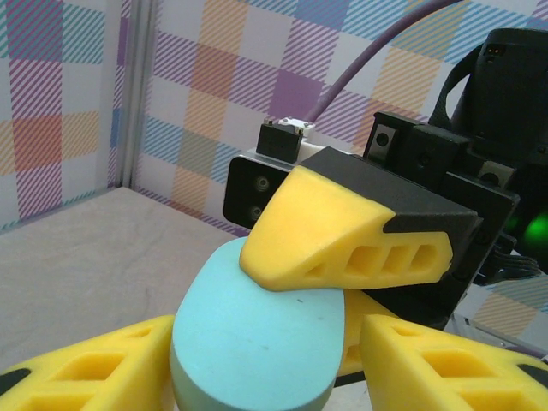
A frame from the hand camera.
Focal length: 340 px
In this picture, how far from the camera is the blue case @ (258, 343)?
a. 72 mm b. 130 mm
a. 72 mm
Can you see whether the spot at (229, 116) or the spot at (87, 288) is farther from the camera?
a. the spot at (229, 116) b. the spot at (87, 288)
a. the spot at (229, 116)
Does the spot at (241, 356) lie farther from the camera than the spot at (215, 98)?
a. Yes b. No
b. No
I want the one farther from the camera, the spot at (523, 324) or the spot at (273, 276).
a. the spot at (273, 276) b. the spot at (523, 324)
b. the spot at (523, 324)
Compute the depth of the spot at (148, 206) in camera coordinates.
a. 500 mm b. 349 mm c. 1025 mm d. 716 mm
d. 716 mm
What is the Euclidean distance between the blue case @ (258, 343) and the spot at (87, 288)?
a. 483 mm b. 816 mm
a. 483 mm
